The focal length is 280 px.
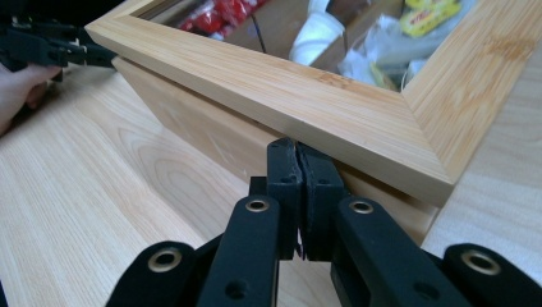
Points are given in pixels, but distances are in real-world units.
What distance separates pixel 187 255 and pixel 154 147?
212mm

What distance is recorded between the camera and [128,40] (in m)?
0.169

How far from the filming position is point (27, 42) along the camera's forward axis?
289 mm

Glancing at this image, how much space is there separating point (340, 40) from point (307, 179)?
102mm

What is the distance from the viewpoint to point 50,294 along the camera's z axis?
188 mm

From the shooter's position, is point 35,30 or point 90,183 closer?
point 90,183

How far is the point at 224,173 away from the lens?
0.211m

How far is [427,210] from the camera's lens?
3.05 inches

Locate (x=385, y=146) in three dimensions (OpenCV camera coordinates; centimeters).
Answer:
(3.0, -0.2, 7.2)

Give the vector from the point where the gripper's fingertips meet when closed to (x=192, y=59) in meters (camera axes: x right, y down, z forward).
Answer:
(-0.045, -0.050, 0.016)

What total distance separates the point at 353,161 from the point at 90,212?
227 millimetres

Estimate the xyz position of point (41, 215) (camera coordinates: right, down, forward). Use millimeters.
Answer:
(-197, 53, 237)

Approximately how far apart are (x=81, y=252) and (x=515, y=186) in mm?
285

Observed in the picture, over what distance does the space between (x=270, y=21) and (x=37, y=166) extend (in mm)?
272

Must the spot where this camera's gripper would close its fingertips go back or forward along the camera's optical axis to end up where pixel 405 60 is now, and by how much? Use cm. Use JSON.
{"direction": "forward", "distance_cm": 1.8}

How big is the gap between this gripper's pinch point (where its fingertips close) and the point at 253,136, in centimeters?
2.1

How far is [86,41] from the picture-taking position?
379 mm

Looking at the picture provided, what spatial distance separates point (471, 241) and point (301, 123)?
0.406 ft

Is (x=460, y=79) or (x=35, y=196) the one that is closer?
(x=460, y=79)

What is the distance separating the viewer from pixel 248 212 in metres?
0.069

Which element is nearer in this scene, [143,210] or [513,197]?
[513,197]

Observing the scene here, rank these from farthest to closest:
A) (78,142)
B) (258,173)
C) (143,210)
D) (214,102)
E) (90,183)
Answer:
(78,142), (90,183), (143,210), (258,173), (214,102)

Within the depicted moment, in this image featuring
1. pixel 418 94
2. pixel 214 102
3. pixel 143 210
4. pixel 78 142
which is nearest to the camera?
pixel 418 94

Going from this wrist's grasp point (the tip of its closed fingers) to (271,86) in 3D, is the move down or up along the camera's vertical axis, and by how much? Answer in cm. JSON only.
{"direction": "up", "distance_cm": 3.0}

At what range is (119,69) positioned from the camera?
8.20 inches

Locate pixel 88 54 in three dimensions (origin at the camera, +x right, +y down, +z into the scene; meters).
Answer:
(-0.213, -0.116, 0.323)

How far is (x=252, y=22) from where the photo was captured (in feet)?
0.622
